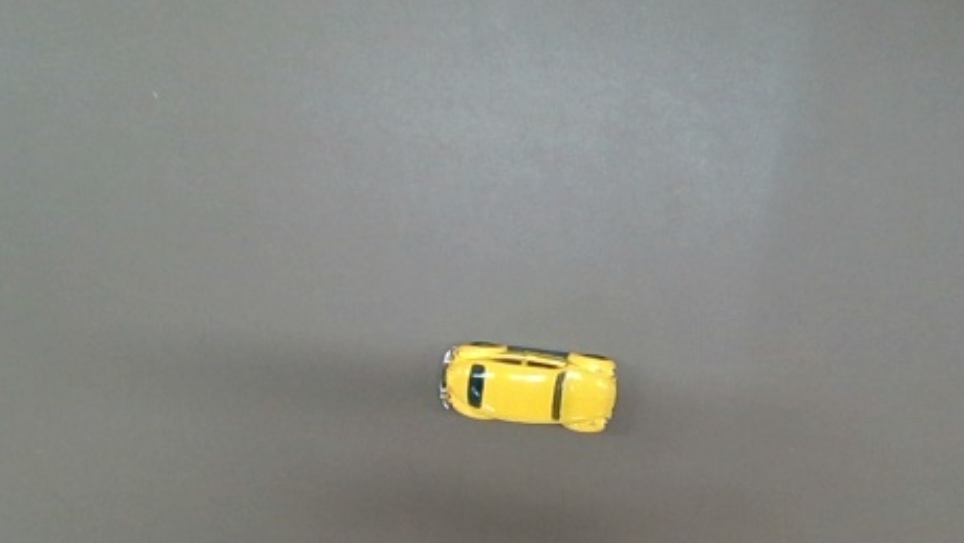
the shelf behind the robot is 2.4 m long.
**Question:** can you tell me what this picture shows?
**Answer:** a yellow toy car seen from above, sitting alone on a plain grey surface.

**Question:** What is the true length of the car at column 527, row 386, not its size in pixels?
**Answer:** Approx. 4.2 inches.

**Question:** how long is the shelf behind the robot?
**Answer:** the shelf behind the robot is 2.4 m long.

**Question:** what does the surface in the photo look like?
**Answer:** it's a plain, smooth-looking grey surface.

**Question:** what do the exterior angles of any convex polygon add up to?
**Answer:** 360 degrees

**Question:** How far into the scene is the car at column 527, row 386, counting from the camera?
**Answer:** Approx. 19.1 inches.

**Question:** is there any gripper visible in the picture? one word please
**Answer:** no

